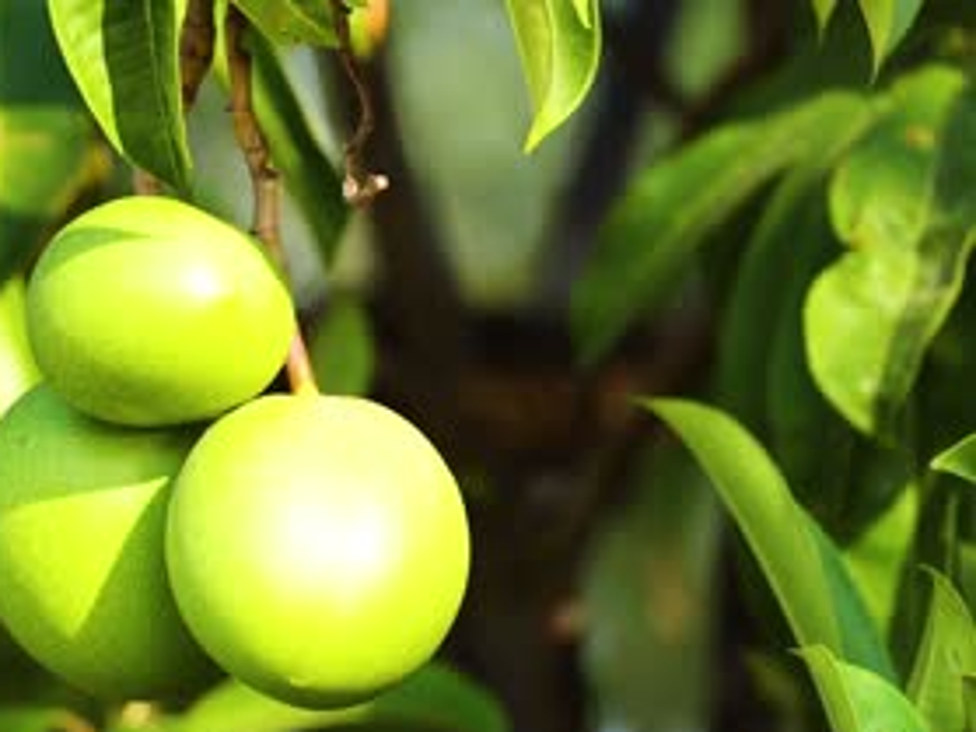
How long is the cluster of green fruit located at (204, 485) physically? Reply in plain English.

Best guess, 118 millimetres.

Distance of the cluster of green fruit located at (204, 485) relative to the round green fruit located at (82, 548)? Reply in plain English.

~44 millimetres

